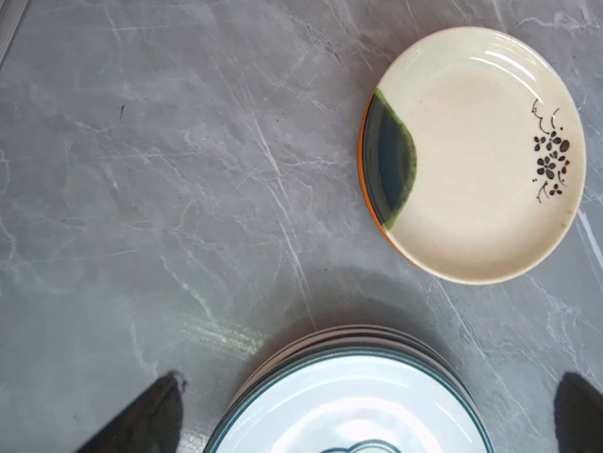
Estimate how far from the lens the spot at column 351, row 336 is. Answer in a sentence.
The photo places the spot at column 351, row 336 at a depth of 24.7 cm.

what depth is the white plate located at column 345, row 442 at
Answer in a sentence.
In camera coordinates, the white plate located at column 345, row 442 has a depth of 24.7 cm.

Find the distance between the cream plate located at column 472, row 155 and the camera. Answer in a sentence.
In camera coordinates, the cream plate located at column 472, row 155 has a depth of 24.5 cm.

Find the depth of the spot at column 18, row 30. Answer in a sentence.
The spot at column 18, row 30 sits 27.9 cm from the camera.

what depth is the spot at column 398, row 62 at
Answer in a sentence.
The spot at column 398, row 62 lies at roughly 22.0 cm from the camera.

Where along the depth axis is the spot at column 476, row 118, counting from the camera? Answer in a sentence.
The estimated depth of the spot at column 476, row 118 from the camera is 24.1 cm.

